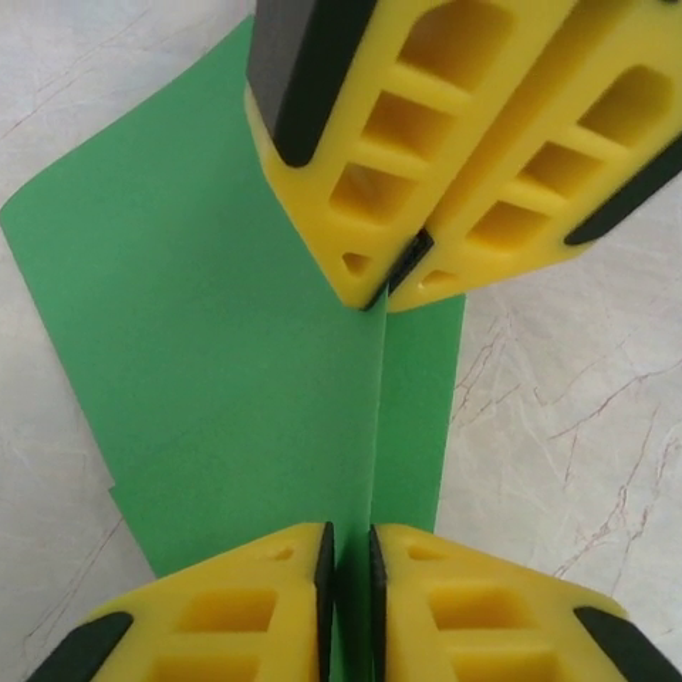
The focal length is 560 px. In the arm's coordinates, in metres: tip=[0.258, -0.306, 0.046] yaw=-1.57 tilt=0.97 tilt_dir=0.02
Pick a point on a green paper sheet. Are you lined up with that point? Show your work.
Green paper sheet: at (247, 411)
Where the gripper would land if lowered vertically: (354, 576)
Gap right in the picture ≈ -0.025 m
Gap up in the picture ≈ 0.037 m
Picture right, in the arm's axes = (cos(yaw), sin(yaw)) = (cos(-1.57), sin(-1.57)) = (0.001, -1.000)
Picture up, in the arm's axes = (-sin(yaw), cos(yaw)) = (1.000, 0.001)
Move = gap right × picture right + gap up × picture up = -0.025 × (0.001, -1.000) + 0.037 × (1.000, 0.001) = (0.037, 0.025) m
Goal = tip + move = (0.258, -0.306) + (0.037, 0.025) = (0.295, -0.281) m
Length of the move = √(0.037² + 0.025²) = 0.045 m
Lined up (within 0.02 m)? 0.045 ≥ 0.02, so no
